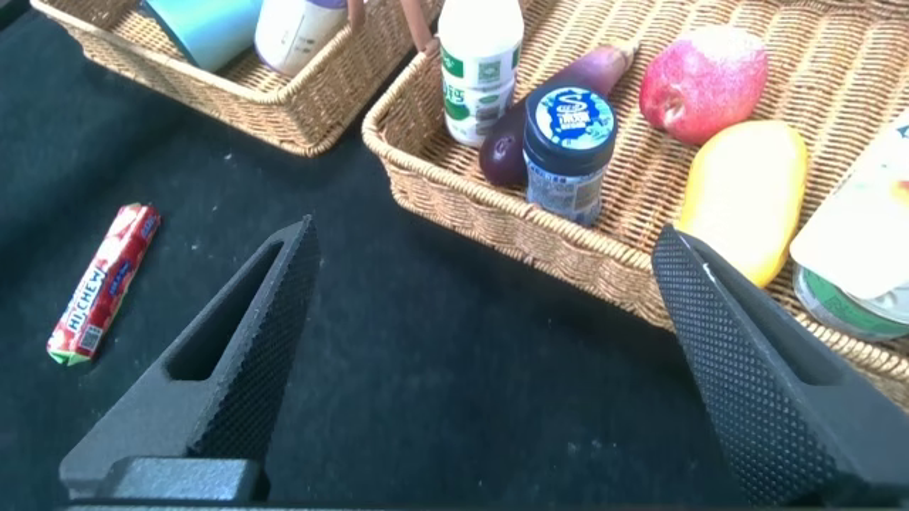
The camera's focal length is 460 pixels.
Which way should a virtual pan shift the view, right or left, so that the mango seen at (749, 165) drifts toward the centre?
right

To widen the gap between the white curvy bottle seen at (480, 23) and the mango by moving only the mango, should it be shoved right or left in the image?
right

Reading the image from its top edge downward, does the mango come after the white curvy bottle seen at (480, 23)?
yes

